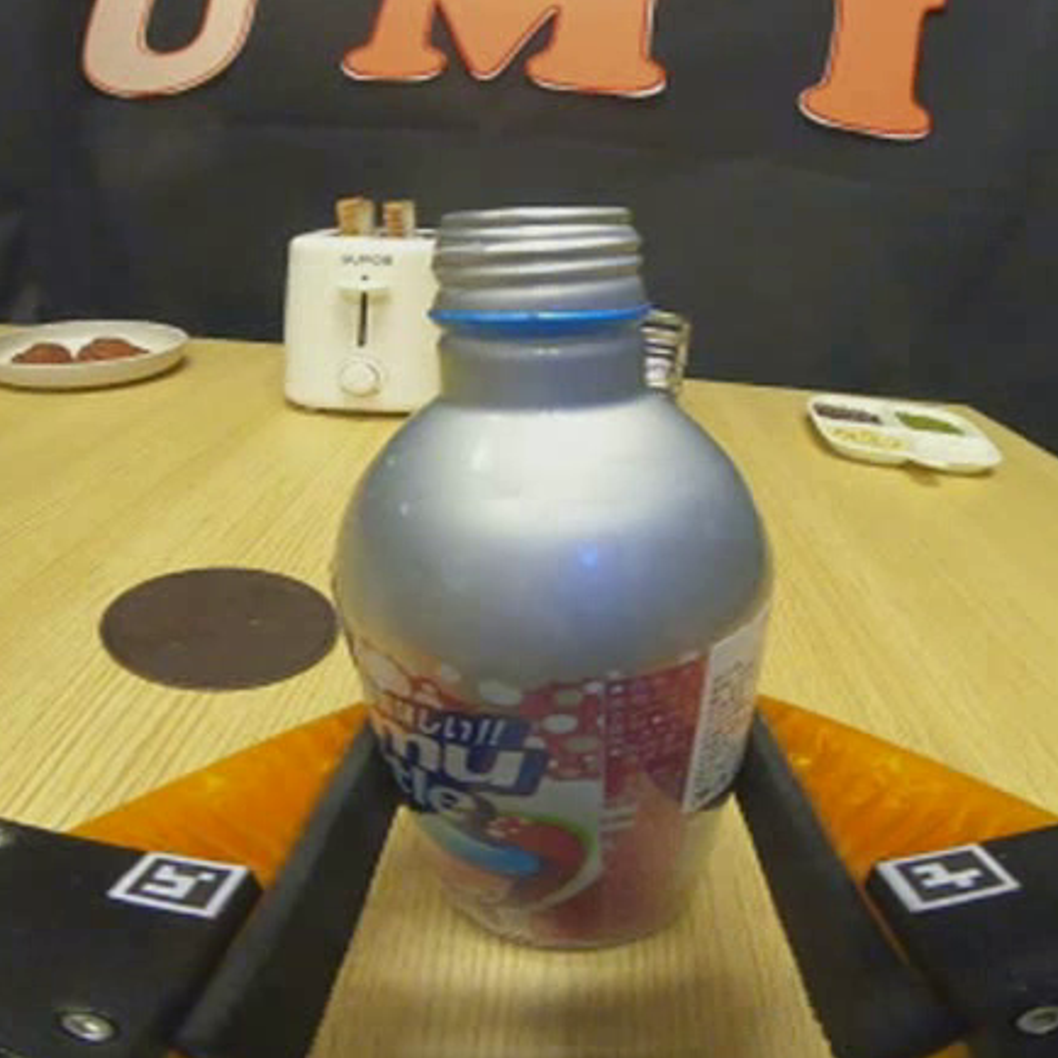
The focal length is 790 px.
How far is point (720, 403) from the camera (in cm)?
82.3
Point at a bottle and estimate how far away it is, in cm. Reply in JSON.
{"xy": [549, 574], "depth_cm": 9.8}
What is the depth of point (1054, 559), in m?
0.46
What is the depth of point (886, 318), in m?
0.91
